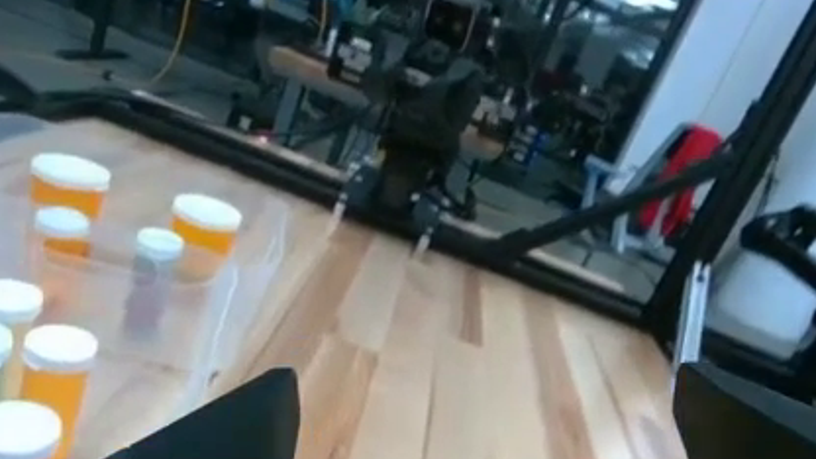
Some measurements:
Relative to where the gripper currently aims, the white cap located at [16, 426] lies 152 mm to the left and 66 mm down.
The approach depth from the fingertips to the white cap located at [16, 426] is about 91 mm.
